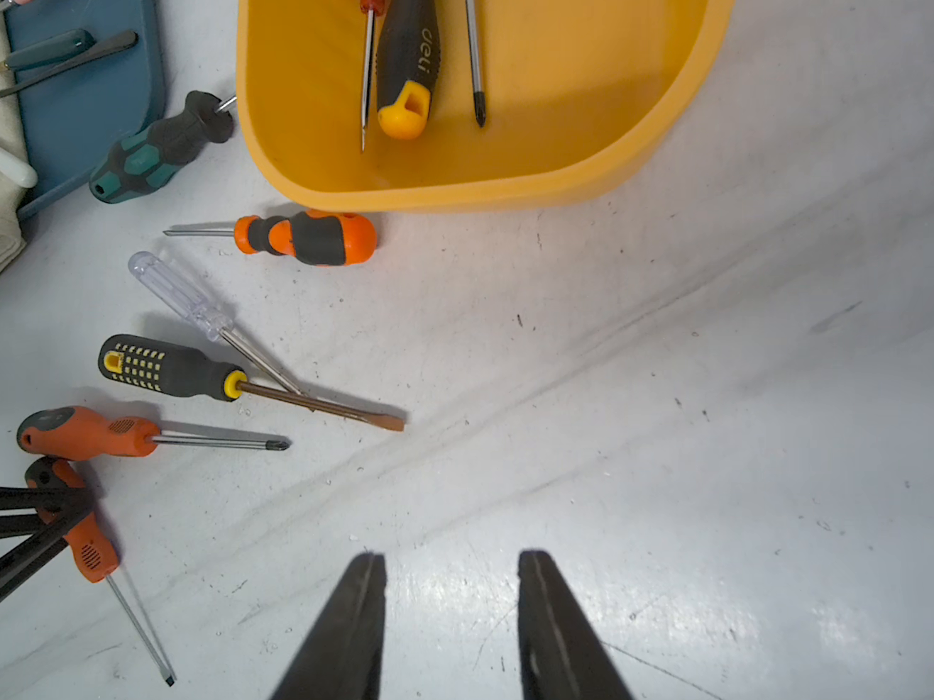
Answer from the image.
Along the approach direction, how far must the gripper still advance to reach the yellow storage box @ (452, 197)? A rough figure will do. Reply in plain English.
In the gripper's forward direction, the gap from the tips to the yellow storage box @ (452, 197) measures 78 millimetres.
For pointing straight at the yellow storage box @ (452, 197), is the needed shift up or down in the camera frame? Reply in plain English.
In my own camera frame, to point at the yellow storage box @ (452, 197) I have to go up.
